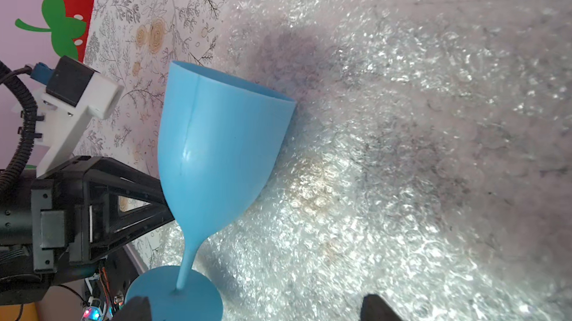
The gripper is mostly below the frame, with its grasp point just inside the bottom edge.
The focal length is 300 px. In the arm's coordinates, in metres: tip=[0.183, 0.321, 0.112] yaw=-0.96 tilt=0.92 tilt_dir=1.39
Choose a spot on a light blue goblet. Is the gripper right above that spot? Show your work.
Light blue goblet: at (227, 117)
Going straight down, the gripper lands at: (377, 262)
Gap right in the picture ≈ -0.046 m
Gap up in the picture ≈ 0.072 m
Picture right, in the arm's axes = (cos(yaw), sin(yaw)) = (cos(-0.96), sin(-0.96)) = (0.574, -0.819)
Picture up, in the arm's axes = (-sin(yaw), cos(yaw)) = (0.819, 0.574)
Move = gap right × picture right + gap up × picture up = -0.046 × (0.574, -0.819) + 0.072 × (0.819, 0.574) = (0.033, 0.079) m
New position = tip + move = (0.183, 0.321) + (0.033, 0.079) = (0.216, 0.400) m
Length of the move = √(0.033² + 0.079²) = 0.086 m
Lined up (within 0.02 m)? 0.086 ≥ 0.02, so no
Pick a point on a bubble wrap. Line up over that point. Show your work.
Bubble wrap: at (471, 45)
Going straight down, the gripper lands at: (377, 262)
Gap right in the picture ≈ 0.052 m
Gap up in the picture ≈ 0.103 m
Picture right, in the arm's axes = (cos(yaw), sin(yaw)) = (cos(-0.96), sin(-0.96)) = (0.574, -0.819)
Picture up, in the arm's axes = (-sin(yaw), cos(yaw)) = (0.819, 0.574)
Move = gap right × picture right + gap up × picture up = 0.052 × (0.574, -0.819) + 0.103 × (0.819, 0.574) = (0.114, 0.017) m
New position = tip + move = (0.183, 0.321) + (0.114, 0.017) = (0.297, 0.338) m
Length of the move = √(0.114² + 0.017²) = 0.115 m
Lined up before the move (within 0.02 m)? 0.115 ≥ 0.02, so no
